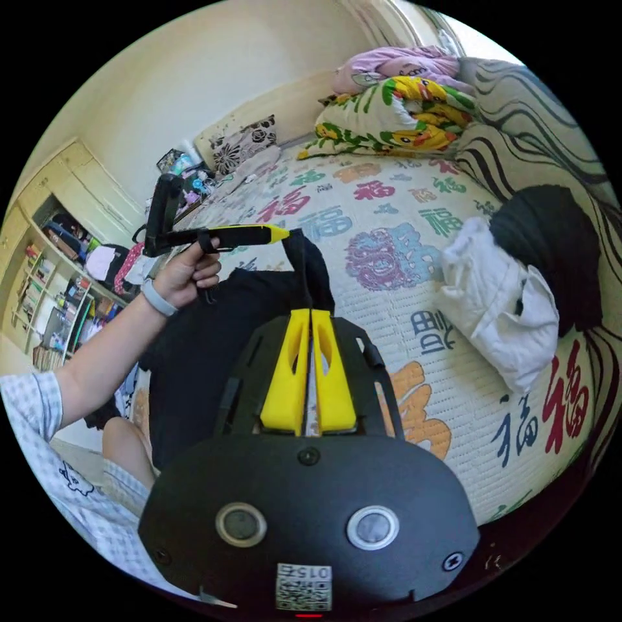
Give me the difference in range between point (x=319, y=203) and point (x=355, y=271), the first being farther. Answer in centimetres. Format: JSON
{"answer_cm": 14.9}
What's the z-distance of point (x=328, y=210) from the camera (centimetres)? Format: JSON
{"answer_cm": 40.1}
What's the spatial distance between point (x=247, y=201) and point (x=355, y=271) (centimetres)? Format: JSON
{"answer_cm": 67.7}
Could you figure out which of point (x=348, y=400) and point (x=210, y=180) is farther away? Format: JSON
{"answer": "point (x=210, y=180)"}
Seen from the camera, which is farther off, point (x=420, y=383) or point (x=247, y=201)? Format: JSON
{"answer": "point (x=247, y=201)"}
